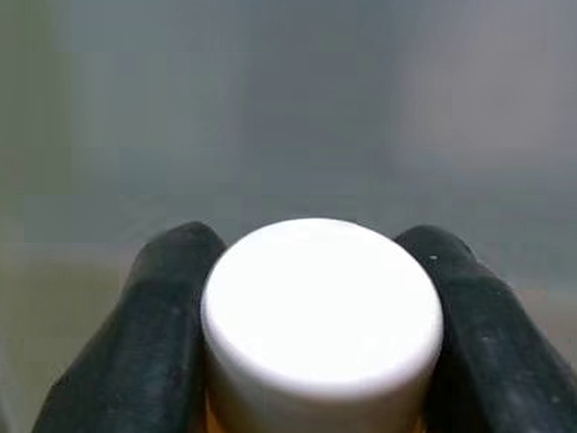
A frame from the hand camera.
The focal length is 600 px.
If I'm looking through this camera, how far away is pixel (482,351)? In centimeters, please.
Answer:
6 cm
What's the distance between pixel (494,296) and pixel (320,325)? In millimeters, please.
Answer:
22 mm
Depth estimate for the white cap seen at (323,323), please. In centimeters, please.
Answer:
7 cm
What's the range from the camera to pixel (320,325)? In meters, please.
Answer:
0.07 m
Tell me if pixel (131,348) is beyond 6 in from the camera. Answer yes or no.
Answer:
No
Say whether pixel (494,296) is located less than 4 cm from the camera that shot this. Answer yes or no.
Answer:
No
